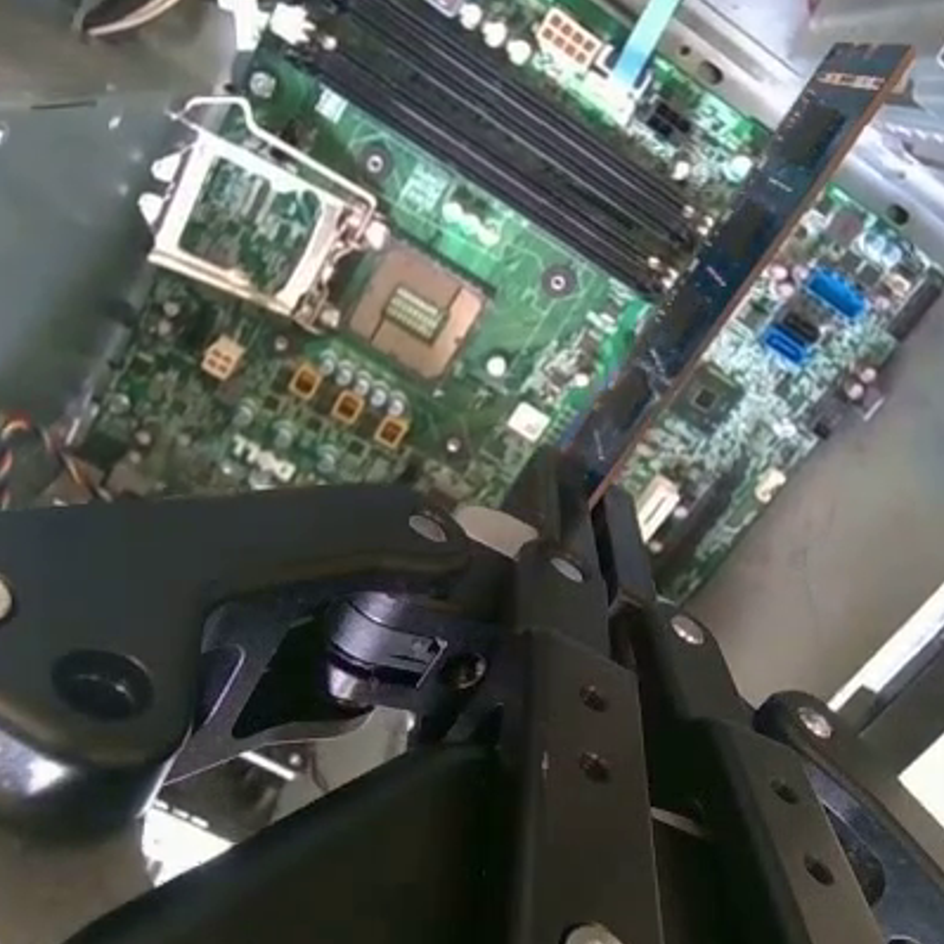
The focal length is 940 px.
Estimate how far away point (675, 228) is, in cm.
32.5
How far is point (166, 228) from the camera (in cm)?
30.9
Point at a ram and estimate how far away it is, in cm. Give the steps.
Pixel: (767, 211)
Edges: (580, 466), (878, 45)
Apparent size = √((878 − 580)² + (466 − 45)²) = 516 px
Real size ≈ 7.8 cm
Distance = focal length × real size / apparent size = 940 × 7.8 / 516 = 14.2 cm
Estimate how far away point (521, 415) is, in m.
0.36
